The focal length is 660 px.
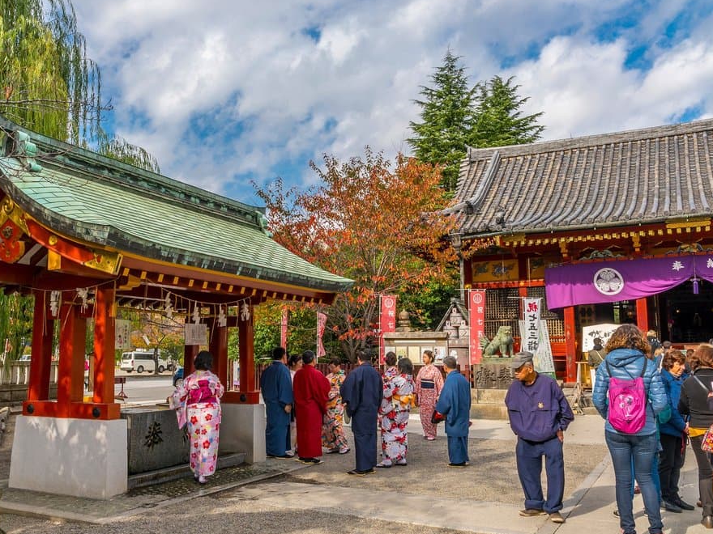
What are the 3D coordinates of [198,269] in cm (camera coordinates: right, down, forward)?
(-170, 3, 708)

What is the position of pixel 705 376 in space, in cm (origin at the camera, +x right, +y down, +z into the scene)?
(303, 96, 579)

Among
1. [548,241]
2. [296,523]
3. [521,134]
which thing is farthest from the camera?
[521,134]

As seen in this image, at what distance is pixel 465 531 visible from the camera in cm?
585

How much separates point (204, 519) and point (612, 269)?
12.3 meters

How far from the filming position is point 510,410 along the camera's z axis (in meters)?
6.30

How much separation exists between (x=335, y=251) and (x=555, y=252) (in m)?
5.55

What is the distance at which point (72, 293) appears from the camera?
300 inches

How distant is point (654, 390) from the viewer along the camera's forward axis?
5.35 m

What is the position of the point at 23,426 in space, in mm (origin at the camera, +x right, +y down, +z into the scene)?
(-3798, 1828, 7421)

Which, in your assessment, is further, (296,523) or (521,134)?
(521,134)

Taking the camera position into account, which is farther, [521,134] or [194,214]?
[521,134]

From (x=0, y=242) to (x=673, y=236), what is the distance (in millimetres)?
13990

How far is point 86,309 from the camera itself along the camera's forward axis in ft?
25.0

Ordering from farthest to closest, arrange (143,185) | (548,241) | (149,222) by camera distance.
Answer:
(548,241) > (143,185) > (149,222)

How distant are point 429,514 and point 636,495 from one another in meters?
2.58

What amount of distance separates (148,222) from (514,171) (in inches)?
577

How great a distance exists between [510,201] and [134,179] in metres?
11.9

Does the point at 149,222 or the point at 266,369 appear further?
the point at 266,369

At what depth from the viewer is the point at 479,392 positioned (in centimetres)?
1548

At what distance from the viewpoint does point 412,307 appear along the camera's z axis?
77.9 feet

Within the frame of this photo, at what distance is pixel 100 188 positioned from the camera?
26.1 ft

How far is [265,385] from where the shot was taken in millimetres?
9603
